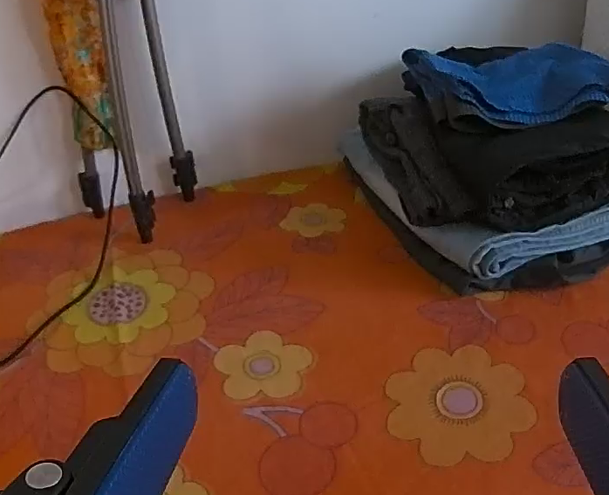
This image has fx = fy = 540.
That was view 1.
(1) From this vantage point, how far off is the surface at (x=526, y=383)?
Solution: about 340 mm
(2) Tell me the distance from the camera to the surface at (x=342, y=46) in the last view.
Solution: about 570 mm
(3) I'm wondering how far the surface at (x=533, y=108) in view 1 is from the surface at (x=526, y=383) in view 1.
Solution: about 258 mm
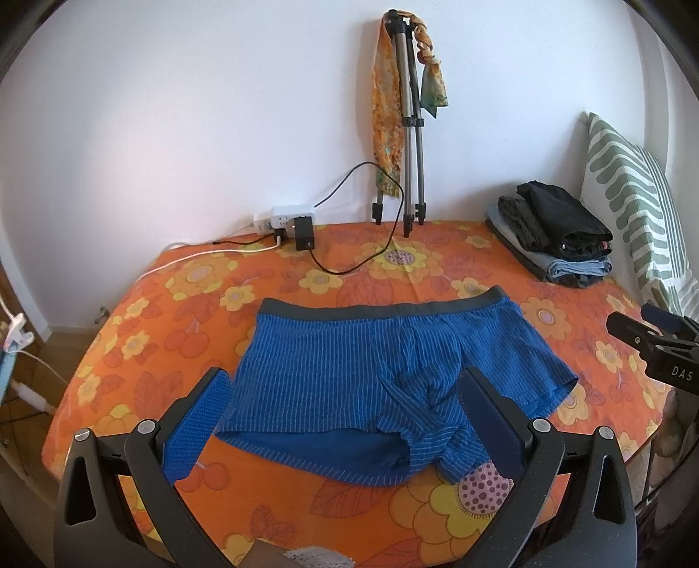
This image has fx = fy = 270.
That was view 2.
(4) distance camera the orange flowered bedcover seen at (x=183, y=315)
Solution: about 390 mm
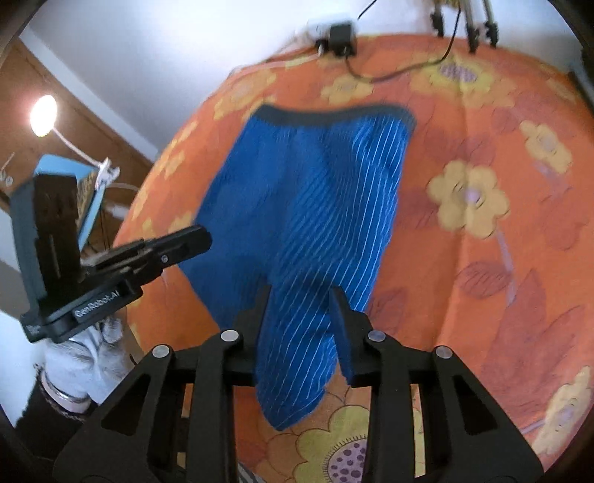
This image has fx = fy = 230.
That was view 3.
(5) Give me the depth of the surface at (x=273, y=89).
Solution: about 333 mm
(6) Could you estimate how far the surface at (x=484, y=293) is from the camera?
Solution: about 104 mm
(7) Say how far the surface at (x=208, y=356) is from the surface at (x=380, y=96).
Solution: about 276 mm
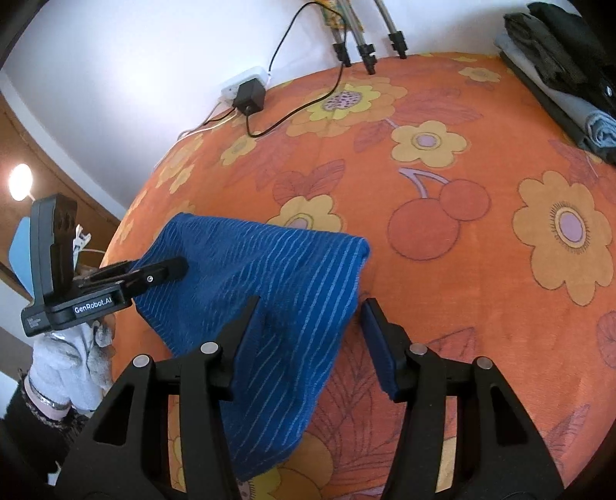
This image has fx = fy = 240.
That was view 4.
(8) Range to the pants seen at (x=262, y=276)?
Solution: about 128 mm
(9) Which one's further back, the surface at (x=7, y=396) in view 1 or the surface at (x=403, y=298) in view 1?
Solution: the surface at (x=403, y=298) in view 1
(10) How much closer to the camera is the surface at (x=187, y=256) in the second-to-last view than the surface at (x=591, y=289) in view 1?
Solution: 266 mm
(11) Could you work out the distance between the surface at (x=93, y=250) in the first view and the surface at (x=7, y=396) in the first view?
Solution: about 191 mm
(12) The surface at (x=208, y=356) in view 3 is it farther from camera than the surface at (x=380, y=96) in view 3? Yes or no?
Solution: no
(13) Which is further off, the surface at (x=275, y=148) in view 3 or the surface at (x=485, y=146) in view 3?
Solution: the surface at (x=275, y=148) in view 3
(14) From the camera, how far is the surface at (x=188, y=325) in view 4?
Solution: about 139 mm
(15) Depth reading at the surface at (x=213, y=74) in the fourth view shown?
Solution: about 420 mm
